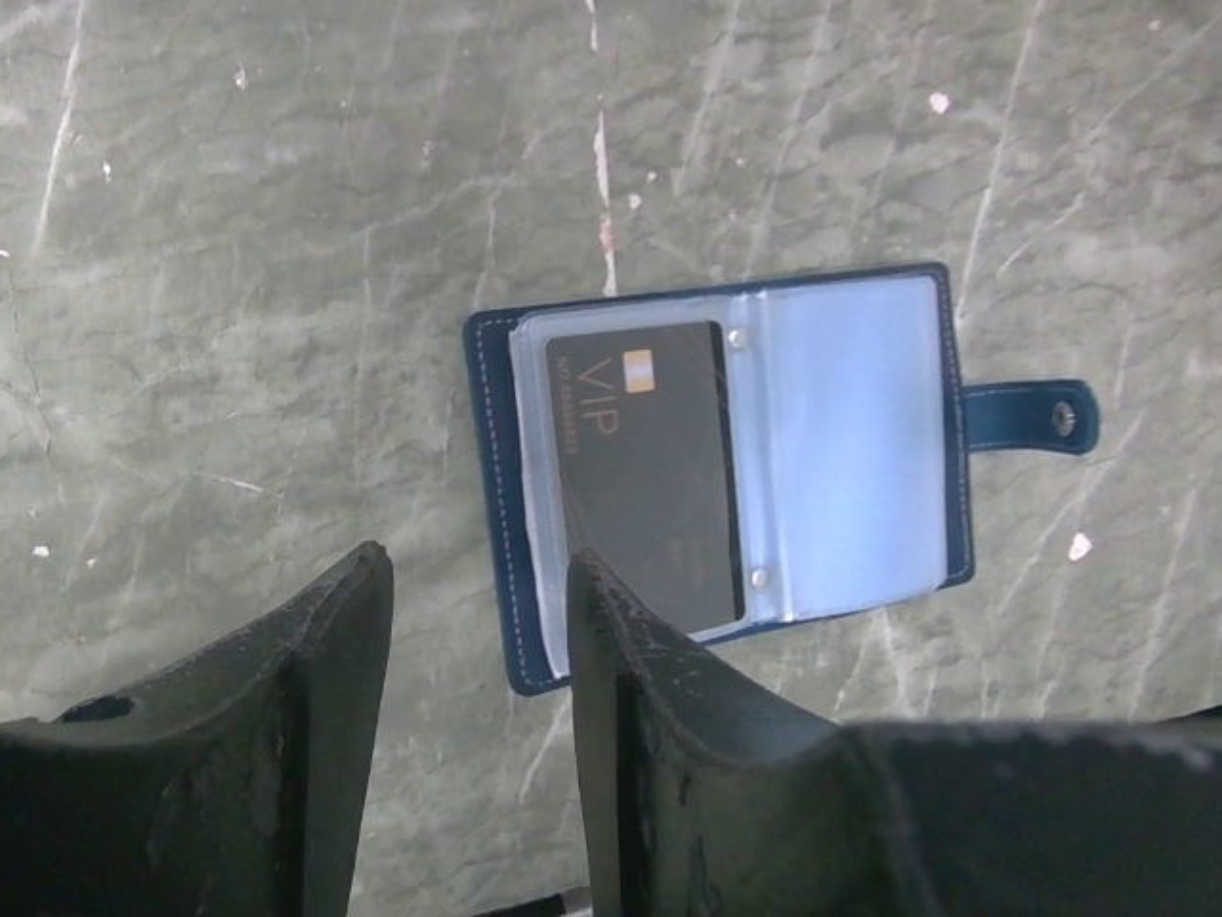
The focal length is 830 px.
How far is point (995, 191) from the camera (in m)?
0.27
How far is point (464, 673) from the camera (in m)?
0.22
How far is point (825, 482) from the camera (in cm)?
23.9
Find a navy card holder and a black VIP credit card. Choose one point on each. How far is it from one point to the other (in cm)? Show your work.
Navy card holder: pixel (736, 428), depth ≈ 23.0 cm
Black VIP credit card: pixel (640, 381), depth ≈ 21.9 cm
Gap across the image ≈ 3.1 cm
Depth gap = 23.0 − 21.9 = 1.1 cm
Total distance = √(gap across the image² + depth gap²) = √(3.1² + 1.1²) = 3.3 cm
